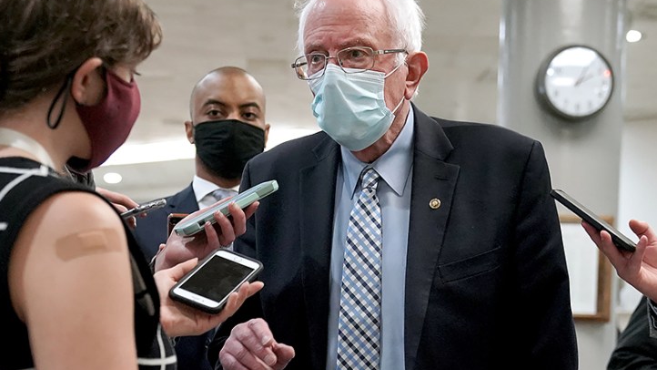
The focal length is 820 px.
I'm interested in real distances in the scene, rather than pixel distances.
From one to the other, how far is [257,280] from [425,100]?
8775mm

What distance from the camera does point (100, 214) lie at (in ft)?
3.15

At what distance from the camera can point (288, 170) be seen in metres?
2.14

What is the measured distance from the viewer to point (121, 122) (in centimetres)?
114

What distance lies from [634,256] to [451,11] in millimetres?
5829

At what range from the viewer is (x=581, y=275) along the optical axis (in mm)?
4726

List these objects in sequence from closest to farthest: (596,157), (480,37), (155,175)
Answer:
(596,157) → (480,37) → (155,175)

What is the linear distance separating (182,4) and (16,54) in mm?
6225

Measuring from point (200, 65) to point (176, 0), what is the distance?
74.2 inches

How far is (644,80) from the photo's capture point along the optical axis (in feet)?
32.9

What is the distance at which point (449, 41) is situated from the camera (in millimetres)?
8198

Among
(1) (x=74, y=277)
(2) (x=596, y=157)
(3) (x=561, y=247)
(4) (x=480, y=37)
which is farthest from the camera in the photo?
(4) (x=480, y=37)

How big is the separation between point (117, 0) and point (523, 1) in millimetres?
3956

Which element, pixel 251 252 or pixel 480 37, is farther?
pixel 480 37

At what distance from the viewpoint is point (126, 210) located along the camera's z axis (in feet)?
5.95

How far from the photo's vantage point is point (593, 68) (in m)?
4.64

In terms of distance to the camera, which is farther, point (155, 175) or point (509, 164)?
point (155, 175)

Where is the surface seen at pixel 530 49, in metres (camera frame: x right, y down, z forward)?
(1.16, -0.77, 4.70)

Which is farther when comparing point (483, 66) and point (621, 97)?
point (483, 66)

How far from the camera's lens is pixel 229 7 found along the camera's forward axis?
7.12 m

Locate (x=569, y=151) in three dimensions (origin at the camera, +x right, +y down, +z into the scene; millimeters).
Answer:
(1358, -187, 4641)

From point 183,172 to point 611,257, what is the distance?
1386 centimetres

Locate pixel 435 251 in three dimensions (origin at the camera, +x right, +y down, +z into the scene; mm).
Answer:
(243, 152, 1862)
